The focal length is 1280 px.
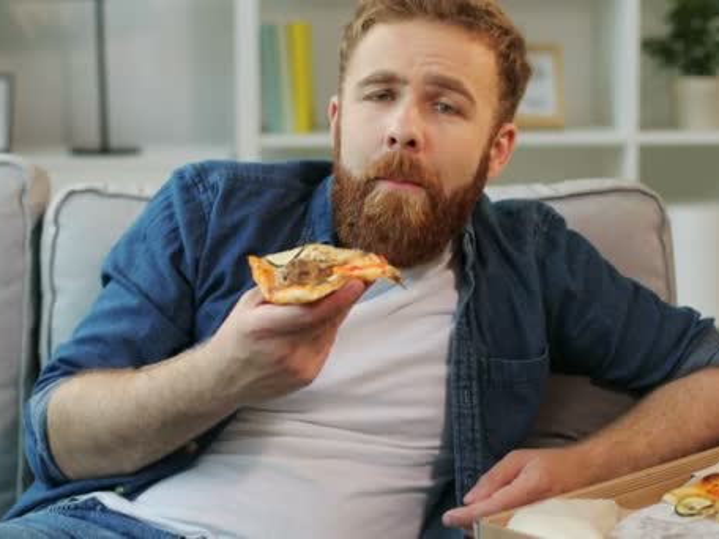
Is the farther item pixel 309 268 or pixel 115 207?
pixel 115 207

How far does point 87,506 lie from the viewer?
136cm

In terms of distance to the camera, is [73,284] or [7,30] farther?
[7,30]

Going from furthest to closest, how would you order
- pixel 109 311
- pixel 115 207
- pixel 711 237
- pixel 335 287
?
1. pixel 711 237
2. pixel 115 207
3. pixel 109 311
4. pixel 335 287

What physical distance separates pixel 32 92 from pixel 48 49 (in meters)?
0.13

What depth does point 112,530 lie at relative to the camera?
135 cm

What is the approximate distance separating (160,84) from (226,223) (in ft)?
7.25

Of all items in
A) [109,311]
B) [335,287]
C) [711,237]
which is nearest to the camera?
[335,287]

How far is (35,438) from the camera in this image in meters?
1.36

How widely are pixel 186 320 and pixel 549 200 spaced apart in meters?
0.55

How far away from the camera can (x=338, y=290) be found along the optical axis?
1.05 meters

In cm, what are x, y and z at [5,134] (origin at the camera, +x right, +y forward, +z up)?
(-92, 329, 35)

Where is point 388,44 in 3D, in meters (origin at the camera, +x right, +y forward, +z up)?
(0.03, 1.45, 0.25)

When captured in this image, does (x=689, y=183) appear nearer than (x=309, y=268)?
No

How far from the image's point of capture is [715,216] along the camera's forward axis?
3.34 metres

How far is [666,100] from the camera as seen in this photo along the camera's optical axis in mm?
3766

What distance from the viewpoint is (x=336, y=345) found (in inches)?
55.4

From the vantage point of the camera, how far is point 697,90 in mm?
3452

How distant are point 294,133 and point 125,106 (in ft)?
1.80

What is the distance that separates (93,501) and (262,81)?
2.08m

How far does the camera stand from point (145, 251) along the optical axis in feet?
4.66

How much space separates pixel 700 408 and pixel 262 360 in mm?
589

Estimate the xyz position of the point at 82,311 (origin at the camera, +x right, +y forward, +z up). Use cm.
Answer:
(-34, 156, -5)
